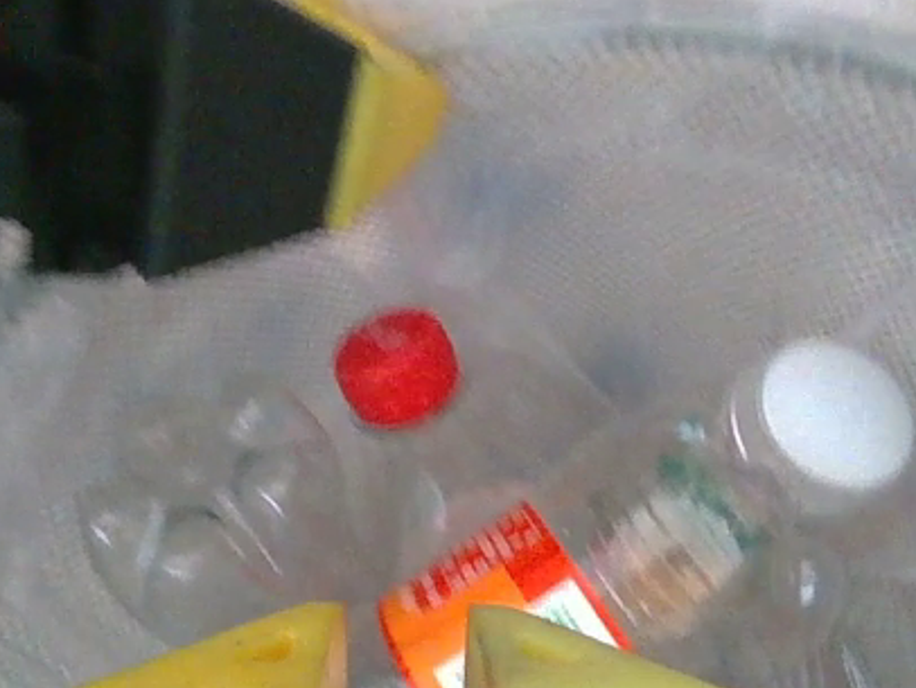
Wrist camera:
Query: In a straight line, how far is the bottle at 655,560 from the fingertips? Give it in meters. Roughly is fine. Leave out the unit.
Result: 0.12
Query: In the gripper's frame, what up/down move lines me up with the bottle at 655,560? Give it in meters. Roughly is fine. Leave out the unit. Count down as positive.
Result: 0.06
